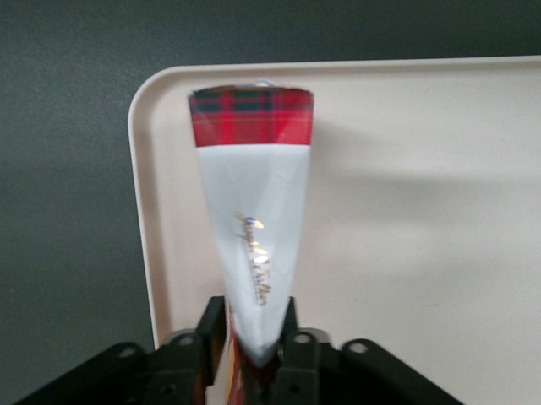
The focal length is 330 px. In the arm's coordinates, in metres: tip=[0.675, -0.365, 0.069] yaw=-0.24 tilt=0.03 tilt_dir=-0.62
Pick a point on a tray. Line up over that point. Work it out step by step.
Tray: pixel (419, 256)
Where the gripper would land: (248, 311)
Error right in the image ≈ 0.115 m
Error up in the image ≈ 0.005 m
Image right, in the arm's axes = (cos(yaw), sin(yaw)) = (cos(-0.24), sin(-0.24)) = (0.971, -0.238)
Image up, in the arm's axes = (-sin(yaw), cos(yaw)) = (0.238, 0.971)
Move = error right * image right + error up * image up = 0.115 * (0.971, -0.238) + 0.005 * (0.238, 0.971) = (0.113, -0.023) m
Goal = tip + move = (0.675, -0.365) + (0.113, -0.023) = (0.788, -0.388) m
Distance to move = sqrt(0.113^2 + (-0.023)^2) = 0.115 m
Already lined up (within 0.02 m)? 0.115 >= 0.02, so no
